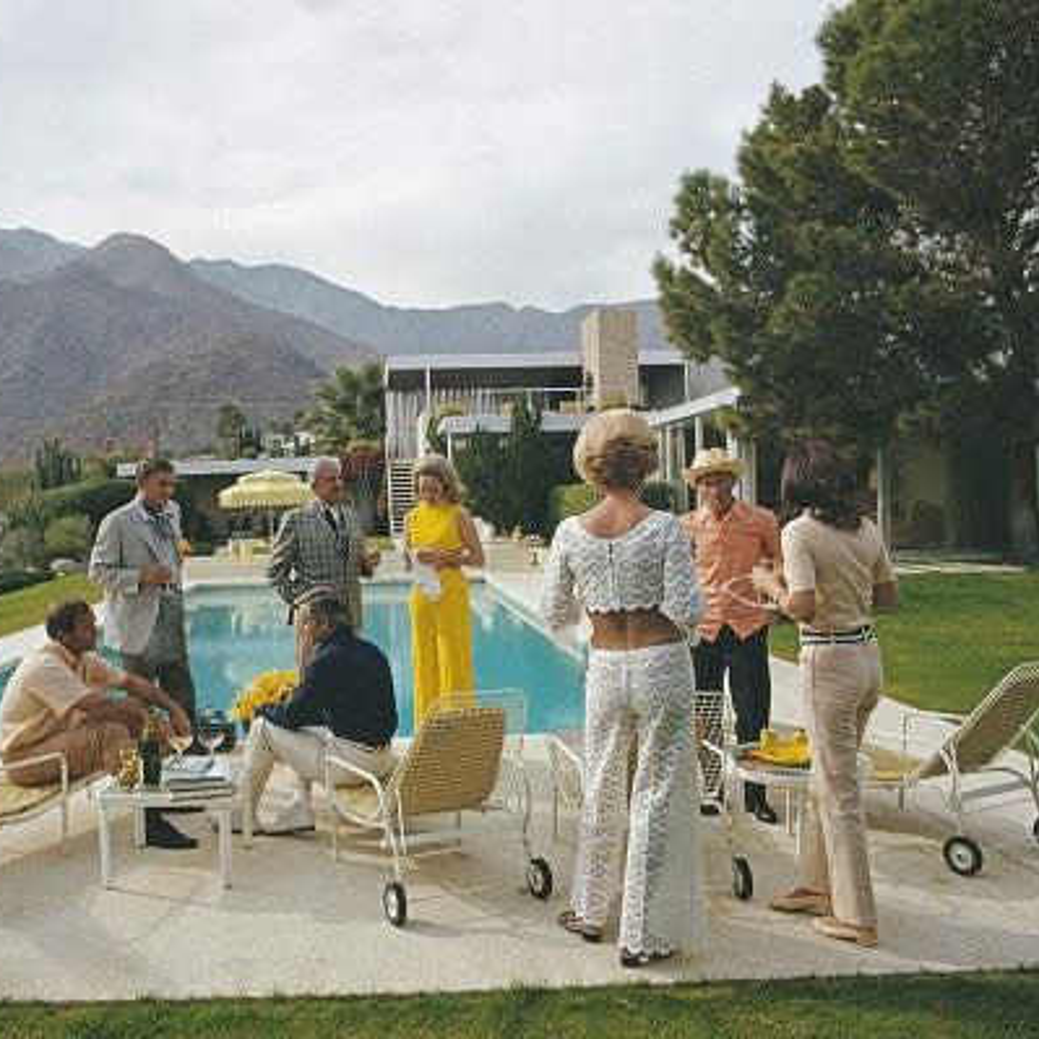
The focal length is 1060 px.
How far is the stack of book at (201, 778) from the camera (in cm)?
480.9
